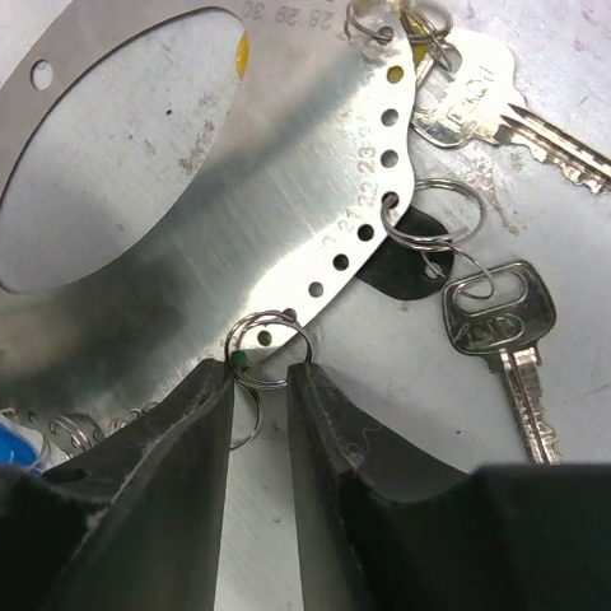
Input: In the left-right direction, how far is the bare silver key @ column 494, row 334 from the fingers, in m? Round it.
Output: Maybe 0.06 metres to the right.
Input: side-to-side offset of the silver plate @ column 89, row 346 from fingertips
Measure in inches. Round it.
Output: It comes to 2 inches to the left.
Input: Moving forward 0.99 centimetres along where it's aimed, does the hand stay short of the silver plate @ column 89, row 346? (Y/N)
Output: Y
